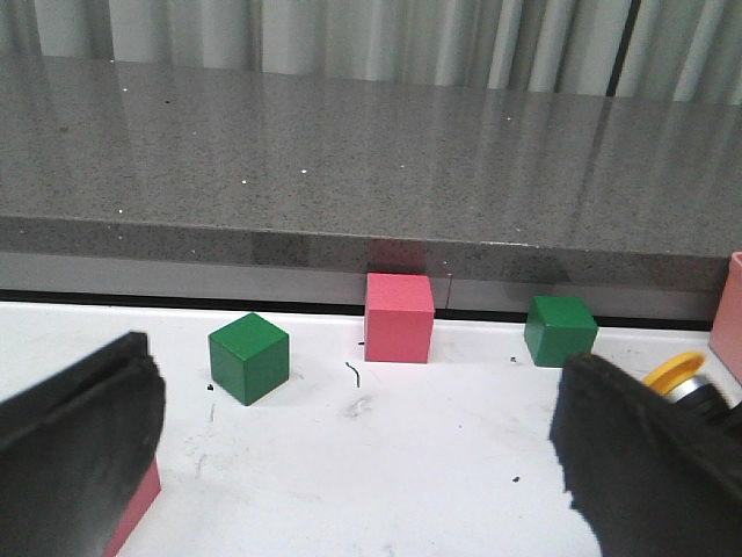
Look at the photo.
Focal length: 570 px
The green cube @ (248, 351) is the target. Which way does the big pink block @ (400, 310) have to move in the image to reach it, right or left?
Left.

what's the camera-frame offset from the big pink block @ (400, 310) to the pink cube @ (725, 341) (left/right, up/down, forward/back)?
Right: 31.5cm, then down: 3.5cm, then forward: 5.4cm.

Is the big pink block @ (400, 310) narrow enough for the jaws at an opening of 2cm? Yes or no?
No.

From this view, does the green cube @ (248, 351) appear narrower than 6cm? Yes or no?
No.

